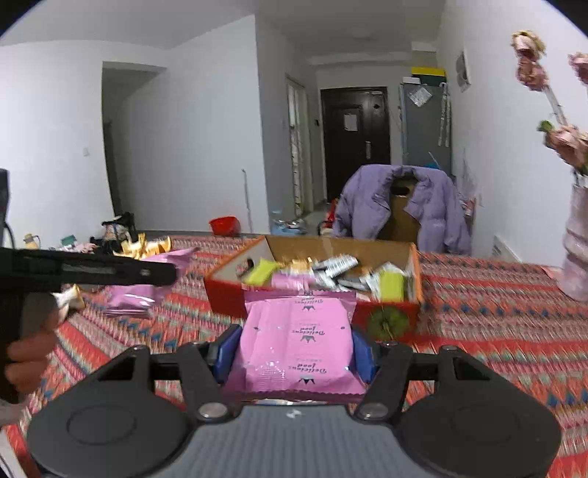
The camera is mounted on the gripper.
**Question:** what depth is pixel 330,42 at
A rough figure will do. Reply in plain English.
**Answer:** The camera depth at pixel 330,42 is 10 ft.

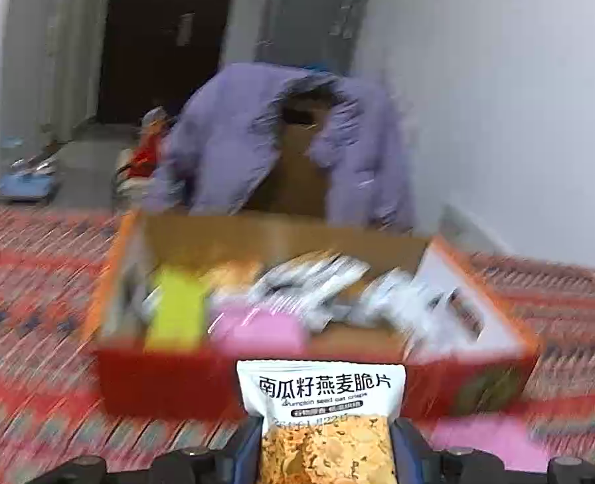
**Question:** what depth is pixel 58,426 at
A rough figure will do. Reply in plain English.
**Answer:** The camera depth at pixel 58,426 is 1 ft.

